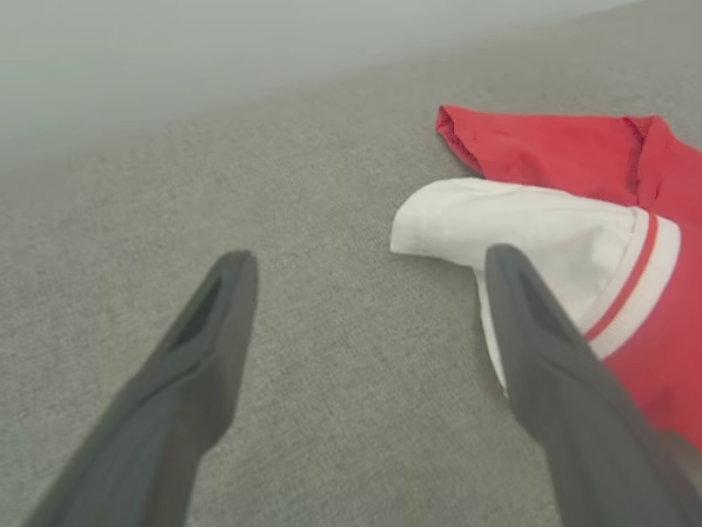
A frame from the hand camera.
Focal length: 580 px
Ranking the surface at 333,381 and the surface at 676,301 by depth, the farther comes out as the surface at 333,381.
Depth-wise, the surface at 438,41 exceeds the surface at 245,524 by 40cm.
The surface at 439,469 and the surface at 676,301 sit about 11cm from each other.
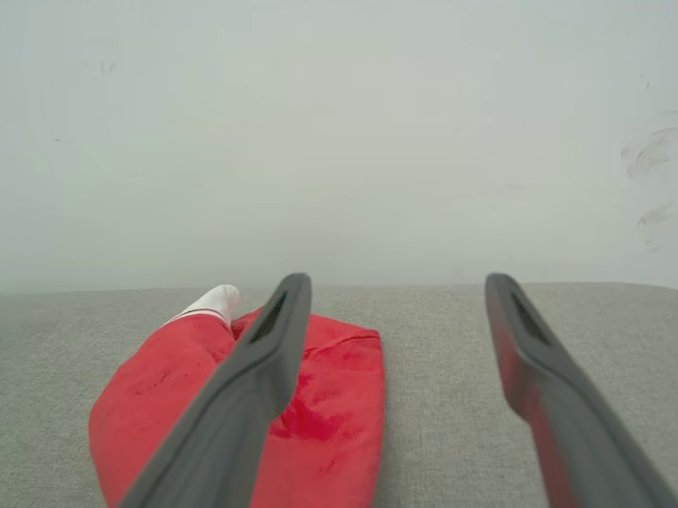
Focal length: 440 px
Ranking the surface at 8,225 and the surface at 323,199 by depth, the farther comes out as the surface at 8,225.
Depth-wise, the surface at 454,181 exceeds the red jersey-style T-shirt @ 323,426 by 33cm.
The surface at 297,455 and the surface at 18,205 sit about 69cm from each other.
